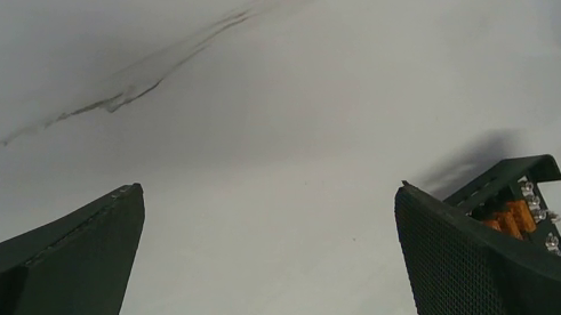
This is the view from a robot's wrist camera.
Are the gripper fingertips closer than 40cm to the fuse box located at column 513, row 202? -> yes
